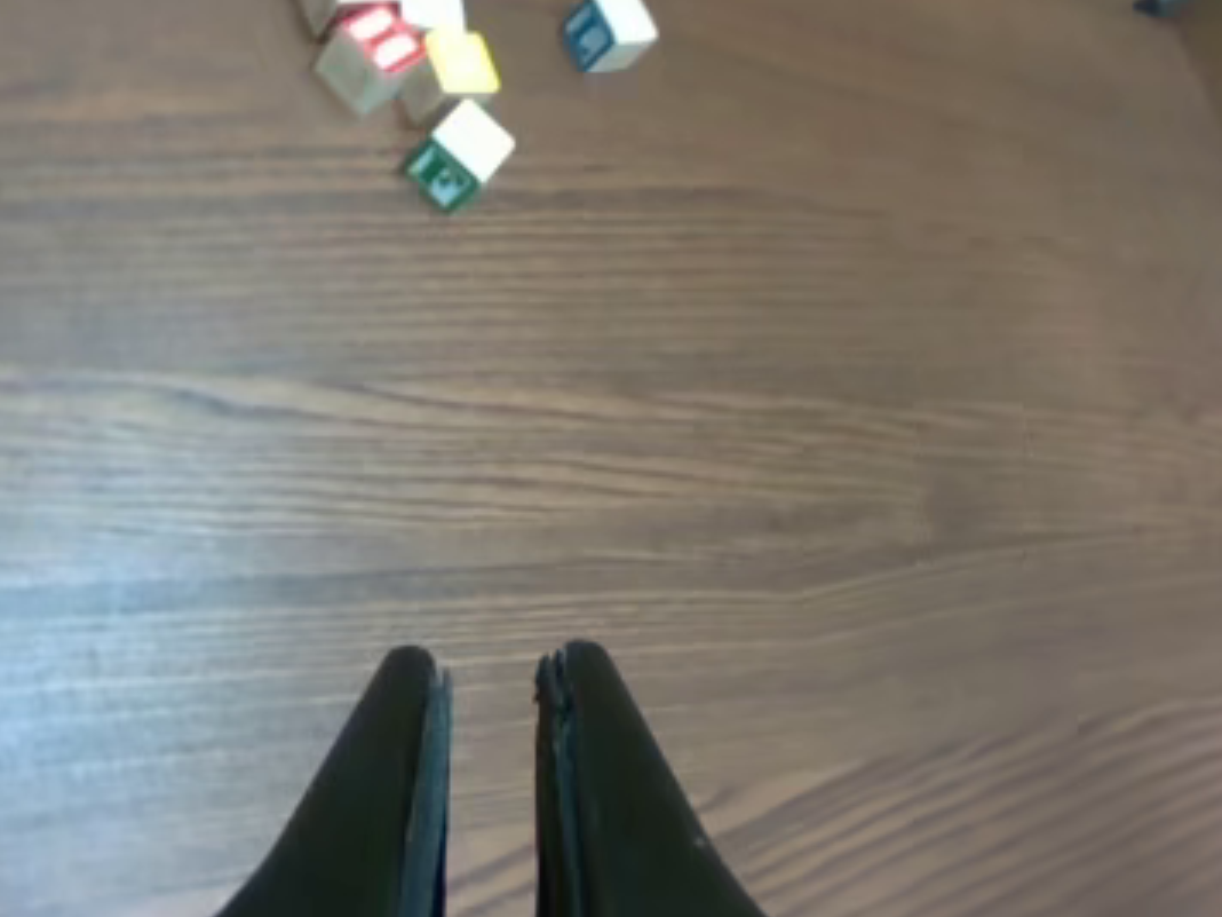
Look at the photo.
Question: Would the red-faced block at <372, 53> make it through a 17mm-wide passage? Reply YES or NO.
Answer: NO

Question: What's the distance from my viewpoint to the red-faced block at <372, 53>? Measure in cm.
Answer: 45.8cm

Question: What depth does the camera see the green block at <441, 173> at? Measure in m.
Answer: 0.467m

